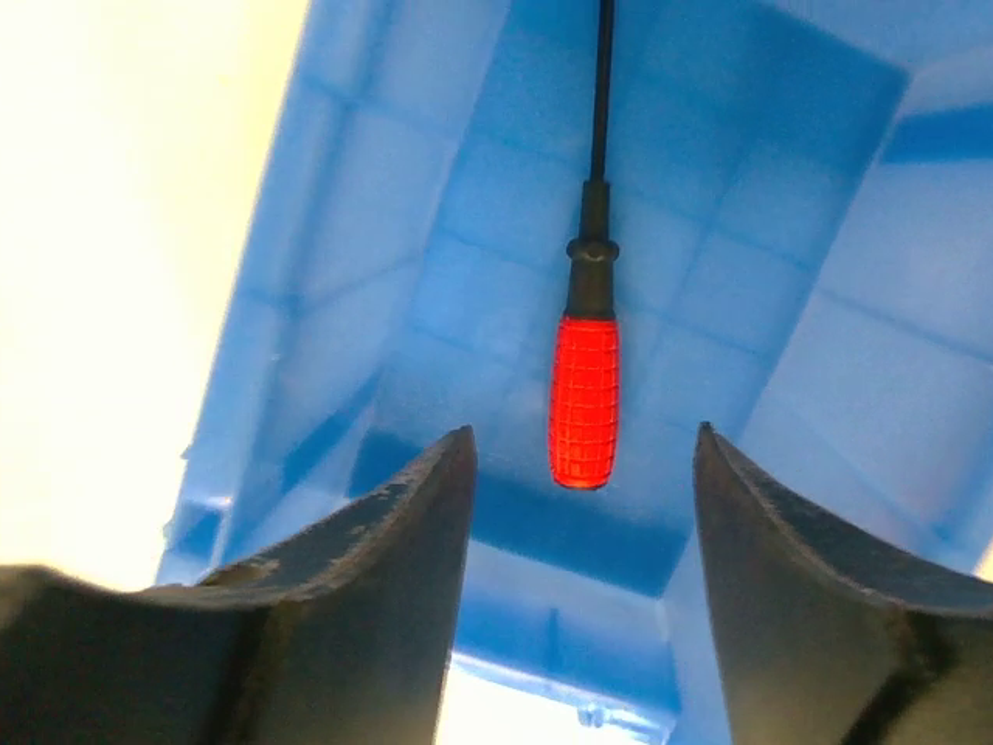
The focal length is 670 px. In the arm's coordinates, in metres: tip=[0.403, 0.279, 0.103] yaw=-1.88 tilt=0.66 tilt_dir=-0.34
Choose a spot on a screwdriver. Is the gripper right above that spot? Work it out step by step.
Screwdriver: pixel (584, 396)
Going straight down, the gripper lands at: (579, 378)
Error right in the picture: about 0.001 m
Error up in the picture: about -0.006 m
Picture right, in the arm's axes = (cos(yaw), sin(yaw)) = (cos(-1.88), sin(-1.88)) = (-0.304, -0.953)
Picture up, in the arm's axes = (-sin(yaw), cos(yaw)) = (0.953, -0.304)
Move = error right * picture right + error up * picture up = 0.001 * (-0.304, -0.953) + (-0.006) * (0.953, -0.304) = (-0.006, 0.001) m
New position = tip + move = (0.403, 0.279) + (-0.006, 0.001) = (0.397, 0.280) m
Distance to move = sqrt((-0.006)^2 + 0.001^2) = 0.006 m
Lined up (within 0.02 m)? 0.006 < 0.02, so yes
